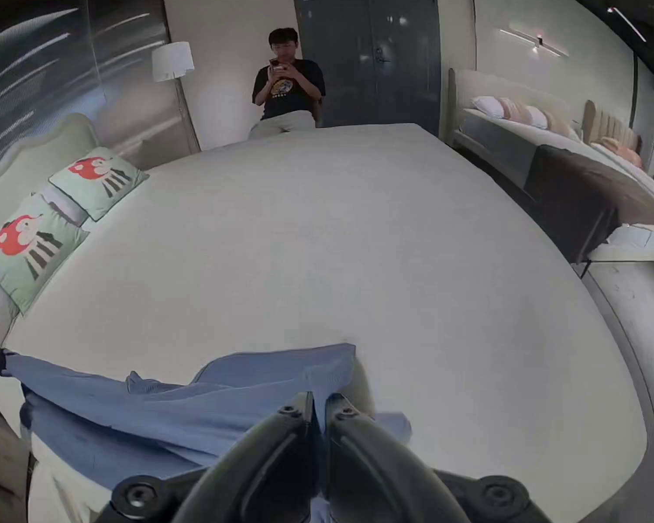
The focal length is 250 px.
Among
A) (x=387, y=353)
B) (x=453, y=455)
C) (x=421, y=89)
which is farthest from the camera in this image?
(x=421, y=89)

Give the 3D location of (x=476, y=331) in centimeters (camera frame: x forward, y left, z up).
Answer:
(26.4, -18.5, -8.2)

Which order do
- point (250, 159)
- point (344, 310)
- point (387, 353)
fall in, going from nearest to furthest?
point (387, 353) → point (344, 310) → point (250, 159)

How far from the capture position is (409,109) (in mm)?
2408

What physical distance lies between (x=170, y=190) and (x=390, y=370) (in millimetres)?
941

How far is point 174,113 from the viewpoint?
204.4 cm

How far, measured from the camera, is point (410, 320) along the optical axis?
28.7 cm

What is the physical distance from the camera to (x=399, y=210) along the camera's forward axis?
480 mm

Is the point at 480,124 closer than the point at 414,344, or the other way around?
the point at 414,344

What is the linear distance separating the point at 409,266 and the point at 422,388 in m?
0.185

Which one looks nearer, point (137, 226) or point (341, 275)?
point (341, 275)

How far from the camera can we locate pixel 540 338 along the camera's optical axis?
23.8 centimetres

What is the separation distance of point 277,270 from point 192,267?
173 mm

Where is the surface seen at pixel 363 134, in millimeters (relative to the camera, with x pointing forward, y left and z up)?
(997, -155, 556)

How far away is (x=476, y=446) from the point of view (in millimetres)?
165

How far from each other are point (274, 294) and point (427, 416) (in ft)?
0.814

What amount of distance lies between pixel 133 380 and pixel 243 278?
22.5 cm

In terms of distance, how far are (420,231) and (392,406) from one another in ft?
0.999

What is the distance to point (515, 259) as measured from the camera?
34.9 cm

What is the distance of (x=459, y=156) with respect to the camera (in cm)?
74.3

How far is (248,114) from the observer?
2.349 meters

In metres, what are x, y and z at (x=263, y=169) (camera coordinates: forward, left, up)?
(0.762, 0.204, 0.303)

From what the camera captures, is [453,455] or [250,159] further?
[250,159]
